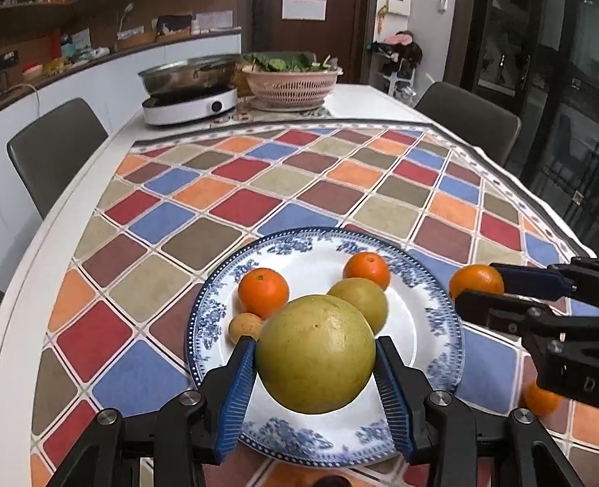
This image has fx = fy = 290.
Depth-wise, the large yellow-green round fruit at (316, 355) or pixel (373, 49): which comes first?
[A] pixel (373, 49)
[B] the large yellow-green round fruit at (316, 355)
[B] the large yellow-green round fruit at (316, 355)
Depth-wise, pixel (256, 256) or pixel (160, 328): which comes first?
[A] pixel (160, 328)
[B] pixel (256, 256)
[A] pixel (160, 328)
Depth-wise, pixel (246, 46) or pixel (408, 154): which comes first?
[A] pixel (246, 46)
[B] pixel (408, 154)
[B] pixel (408, 154)
